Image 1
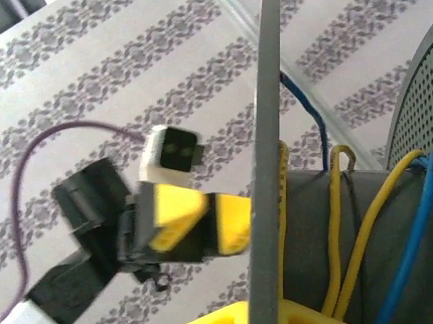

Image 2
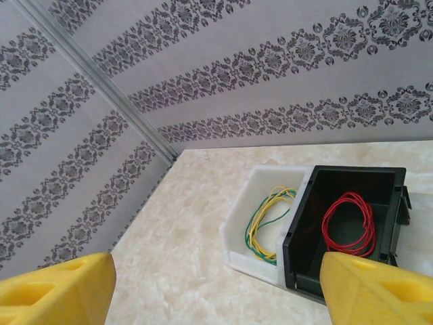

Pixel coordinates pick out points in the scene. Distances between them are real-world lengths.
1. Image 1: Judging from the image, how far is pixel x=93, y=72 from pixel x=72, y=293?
roughly 58 cm
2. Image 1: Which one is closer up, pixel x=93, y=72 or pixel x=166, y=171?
pixel x=166, y=171
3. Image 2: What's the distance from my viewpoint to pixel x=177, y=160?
roughly 87 cm
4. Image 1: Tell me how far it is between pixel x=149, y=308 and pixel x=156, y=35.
roughly 59 cm
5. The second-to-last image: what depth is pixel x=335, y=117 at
roughly 91 cm
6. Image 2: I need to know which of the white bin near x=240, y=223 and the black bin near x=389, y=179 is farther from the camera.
the white bin
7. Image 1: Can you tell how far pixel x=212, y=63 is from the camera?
roughly 91 cm
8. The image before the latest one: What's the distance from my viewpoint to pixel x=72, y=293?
roughly 41 cm
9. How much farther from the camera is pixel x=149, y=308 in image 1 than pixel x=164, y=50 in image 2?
26 cm
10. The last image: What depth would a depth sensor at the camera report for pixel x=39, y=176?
roughly 67 cm
